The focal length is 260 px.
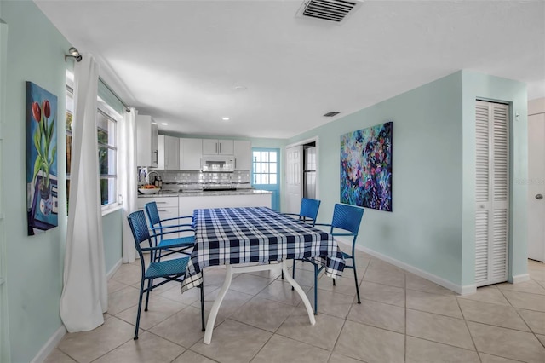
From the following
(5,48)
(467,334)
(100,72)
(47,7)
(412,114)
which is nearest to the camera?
(5,48)

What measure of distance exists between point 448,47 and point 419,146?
119cm

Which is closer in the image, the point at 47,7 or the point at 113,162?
the point at 47,7

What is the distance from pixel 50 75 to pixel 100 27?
0.48 m

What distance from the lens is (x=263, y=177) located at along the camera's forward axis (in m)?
7.39

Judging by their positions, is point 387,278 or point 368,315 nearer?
point 368,315

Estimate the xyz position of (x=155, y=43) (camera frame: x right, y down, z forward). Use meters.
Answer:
(-0.94, -1.11, 2.09)

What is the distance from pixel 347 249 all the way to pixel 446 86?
272cm

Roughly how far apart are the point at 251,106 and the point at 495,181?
321 cm

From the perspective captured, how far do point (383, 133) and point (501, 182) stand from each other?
4.55 feet

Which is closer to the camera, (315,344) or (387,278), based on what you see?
(315,344)

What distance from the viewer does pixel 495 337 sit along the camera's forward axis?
6.36 ft

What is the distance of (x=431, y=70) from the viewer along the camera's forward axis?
2.63 metres

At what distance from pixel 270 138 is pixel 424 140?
4.64m

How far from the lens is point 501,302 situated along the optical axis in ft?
8.07

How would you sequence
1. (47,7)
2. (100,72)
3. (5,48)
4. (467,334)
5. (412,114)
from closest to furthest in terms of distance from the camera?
(5,48)
(47,7)
(467,334)
(100,72)
(412,114)

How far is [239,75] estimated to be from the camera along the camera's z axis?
279 cm

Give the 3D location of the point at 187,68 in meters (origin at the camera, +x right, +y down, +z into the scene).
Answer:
(-0.84, -1.12, 2.59)

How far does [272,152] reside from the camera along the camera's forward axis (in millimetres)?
7449

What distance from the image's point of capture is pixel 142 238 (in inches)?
87.7

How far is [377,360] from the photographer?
169cm

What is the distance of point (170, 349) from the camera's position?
1802 millimetres

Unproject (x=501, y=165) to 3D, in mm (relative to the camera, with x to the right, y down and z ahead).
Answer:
(2500, -172, 2855)
